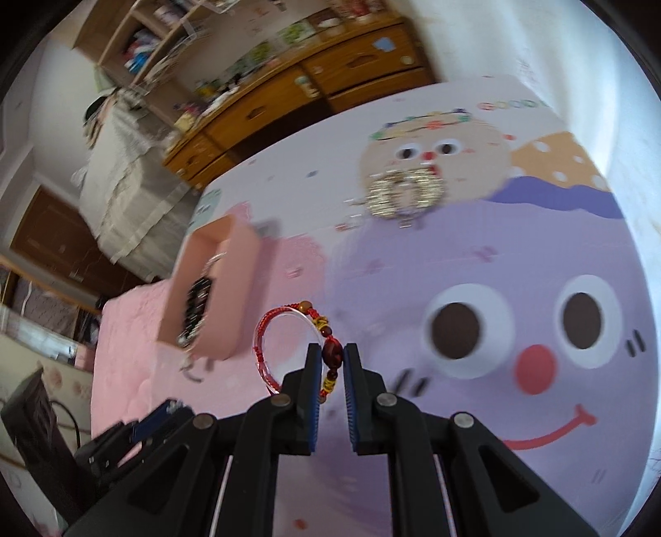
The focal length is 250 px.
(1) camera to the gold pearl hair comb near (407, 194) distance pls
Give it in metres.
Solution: I'd say 0.221 metres.
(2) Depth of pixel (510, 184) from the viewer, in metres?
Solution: Close to 0.170 metres.
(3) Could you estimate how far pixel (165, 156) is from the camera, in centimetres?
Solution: Depth: 93.8 centimetres.
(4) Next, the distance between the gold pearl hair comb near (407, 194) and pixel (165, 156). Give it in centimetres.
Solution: Straight line: 127.5 centimetres.
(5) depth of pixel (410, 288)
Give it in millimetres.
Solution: It's about 188 millimetres away.
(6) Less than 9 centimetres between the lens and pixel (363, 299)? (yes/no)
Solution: No
